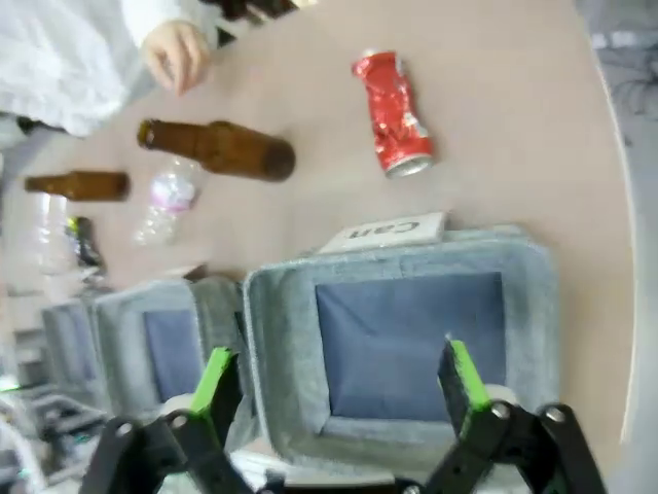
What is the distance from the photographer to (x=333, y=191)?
409 millimetres

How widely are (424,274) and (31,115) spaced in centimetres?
91.5

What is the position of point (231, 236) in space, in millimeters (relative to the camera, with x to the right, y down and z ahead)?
(-129, -23, 479)

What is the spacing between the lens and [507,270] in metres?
0.317

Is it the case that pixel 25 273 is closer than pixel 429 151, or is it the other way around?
pixel 429 151

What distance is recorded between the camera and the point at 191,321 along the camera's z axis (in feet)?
1.706

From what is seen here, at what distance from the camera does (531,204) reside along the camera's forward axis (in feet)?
1.037

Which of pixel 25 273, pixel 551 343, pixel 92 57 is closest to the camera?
pixel 551 343

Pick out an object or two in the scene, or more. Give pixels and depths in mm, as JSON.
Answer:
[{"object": "crushed red can", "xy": [396, 113], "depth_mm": 336}]

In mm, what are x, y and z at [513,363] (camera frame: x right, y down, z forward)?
(178, 107, 320)

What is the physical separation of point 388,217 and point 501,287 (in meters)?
0.135

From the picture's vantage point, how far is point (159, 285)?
426mm

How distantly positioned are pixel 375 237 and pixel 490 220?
0.115 meters

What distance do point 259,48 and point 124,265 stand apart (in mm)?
433

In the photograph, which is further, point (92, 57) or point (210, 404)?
point (92, 57)

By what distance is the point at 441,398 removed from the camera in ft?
1.181

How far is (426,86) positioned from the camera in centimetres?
35.3

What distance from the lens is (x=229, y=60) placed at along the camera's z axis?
1.537 ft
